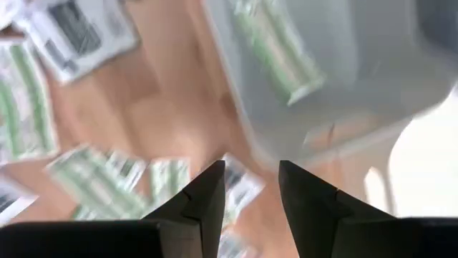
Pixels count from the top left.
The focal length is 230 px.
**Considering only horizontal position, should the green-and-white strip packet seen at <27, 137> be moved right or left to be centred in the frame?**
right

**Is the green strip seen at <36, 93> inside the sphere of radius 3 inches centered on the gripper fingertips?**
No

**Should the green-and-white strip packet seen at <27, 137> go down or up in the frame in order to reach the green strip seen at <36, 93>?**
up

